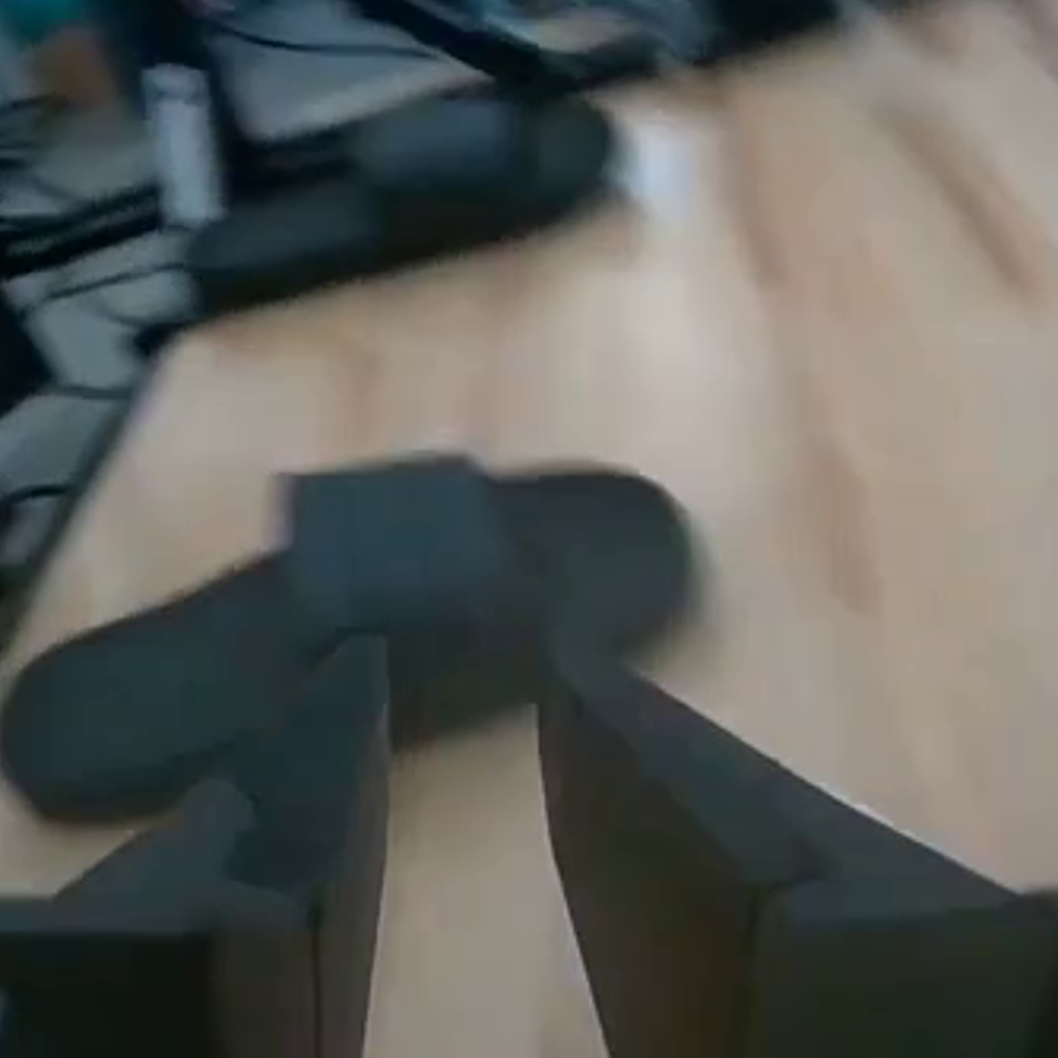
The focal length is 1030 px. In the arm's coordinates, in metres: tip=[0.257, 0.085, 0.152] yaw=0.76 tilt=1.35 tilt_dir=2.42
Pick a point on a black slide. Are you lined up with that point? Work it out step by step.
Black slide: at (454, 562)
Spot straight below the gripper: below the picture
Offset right in the picture ≈ -0.029 m
Offset up in the picture ≈ 0.155 m
Picture right, in the arm's axes = (cos(yaw), sin(yaw)) = (cos(0.76), sin(0.76)) = (0.725, 0.689)
Picture up, in the arm's axes = (-sin(yaw), cos(yaw)) = (-0.689, 0.725)
Move = offset right × picture right + offset up × picture up = -0.029 × (0.725, 0.689) + 0.155 × (-0.689, 0.725) = (-0.128, 0.092) m
Goal = tip + move = (0.257, 0.085) + (-0.128, 0.092) = (0.129, 0.177) m
Length of the move = √((-0.128)² + 0.092²) = 0.158 m
Lined up (within 0.02 m)? 0.158 ≥ 0.02, so no
